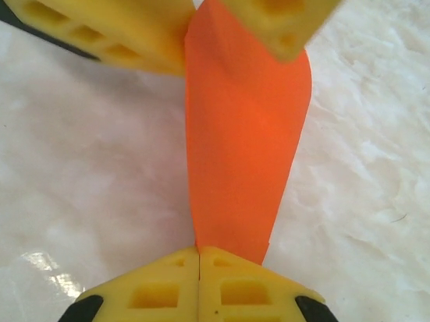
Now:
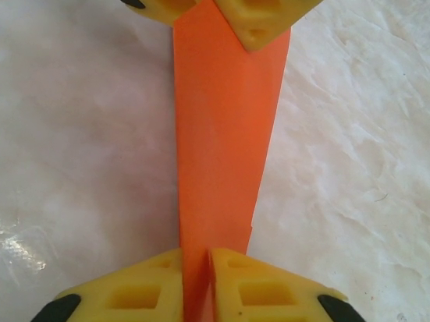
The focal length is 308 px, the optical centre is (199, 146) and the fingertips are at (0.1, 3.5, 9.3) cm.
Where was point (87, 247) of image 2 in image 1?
[85, 268]
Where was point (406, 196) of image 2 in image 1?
out of view
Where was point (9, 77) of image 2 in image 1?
[25, 121]
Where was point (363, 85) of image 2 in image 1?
[374, 103]
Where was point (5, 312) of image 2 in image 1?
out of view
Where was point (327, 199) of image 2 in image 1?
[334, 221]
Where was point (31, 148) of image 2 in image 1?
[39, 180]
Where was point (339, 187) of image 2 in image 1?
[348, 208]
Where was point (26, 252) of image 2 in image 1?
[28, 273]
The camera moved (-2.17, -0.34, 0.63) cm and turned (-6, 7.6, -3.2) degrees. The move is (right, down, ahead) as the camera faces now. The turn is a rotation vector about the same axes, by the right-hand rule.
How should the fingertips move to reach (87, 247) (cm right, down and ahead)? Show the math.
Same point in image 1: (85, 268)
Lens distortion: small
With the camera's turn undone = (85, 268) rotated by (6, -7.6, 3.2) degrees = (35, 230)
Shift in x = 35 - 87 = -52 px
Pixels from centre = 35 - 199 = -164 px
Depth = (focal length · move right - pixels from centre · move ahead) / shift = (308 · (-2.17) - (-164) · 0.63) / (-52) = (-668.36 - (-103.32)) / (-52) = -565.04 / (-52) = 10.9 cm
Right of the camera = (x - centre x) · depth / focal length = (87 - 199) · 10.9 / 308 = -4.0 cm
Down from the camera = (y - centre y) · depth / focal length = (247 - 146) · 10.9 / 308 = 3.6 cm
Offset = (right, down, depth) - fingertips = (-4.0, 3.6, 10.9) - (0.1, 3.5, 9.3) = (-4.1, 0.1, 1.6) cm
Between the fingers? maybe
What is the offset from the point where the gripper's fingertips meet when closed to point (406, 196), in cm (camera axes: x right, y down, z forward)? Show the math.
Same point in image 1: out of view, so can't triangulate
Depth ≈ 19.1 cm
Right of the camera ≈ 13.1 cm
Down from the camera ≈ 3.1 cm
Offset = (right, down, depth) - fingertips = (13.1, 3.1, 19.1) - (0.1, 3.5, 9.3) = (13.0, -0.4, 9.8) cm
Between the fingers? no
